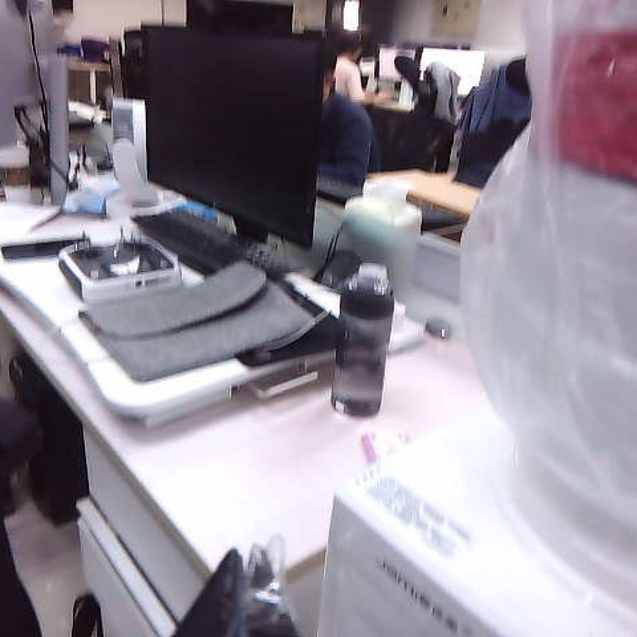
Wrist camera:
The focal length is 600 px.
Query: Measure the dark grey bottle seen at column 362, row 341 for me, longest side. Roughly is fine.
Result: 207 mm.
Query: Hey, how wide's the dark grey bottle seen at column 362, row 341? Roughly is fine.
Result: 67 mm.
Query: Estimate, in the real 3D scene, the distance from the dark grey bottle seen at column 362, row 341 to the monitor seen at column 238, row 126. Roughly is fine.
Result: 503 mm.
